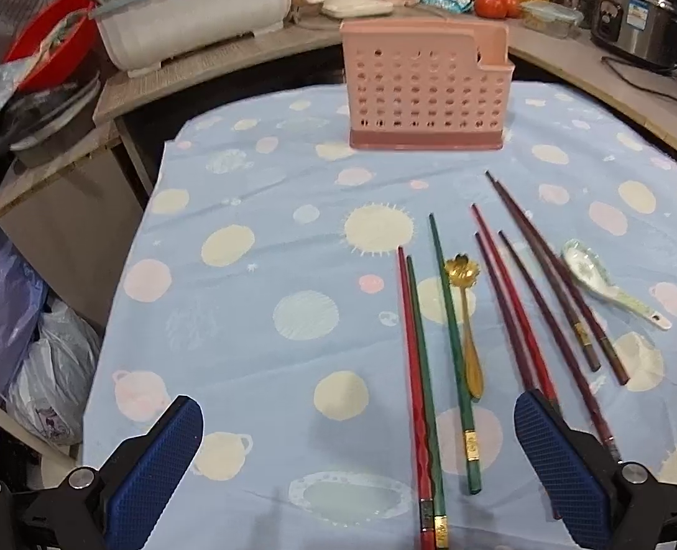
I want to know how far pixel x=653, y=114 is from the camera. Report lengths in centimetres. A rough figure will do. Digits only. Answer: 43
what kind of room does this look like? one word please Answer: kitchen
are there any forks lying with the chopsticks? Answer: no, no forks there
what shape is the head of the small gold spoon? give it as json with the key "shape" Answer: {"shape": "flower"}
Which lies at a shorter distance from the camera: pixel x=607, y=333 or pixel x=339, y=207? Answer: pixel x=607, y=333
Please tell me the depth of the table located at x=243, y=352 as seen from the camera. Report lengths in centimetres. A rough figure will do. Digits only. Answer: 27
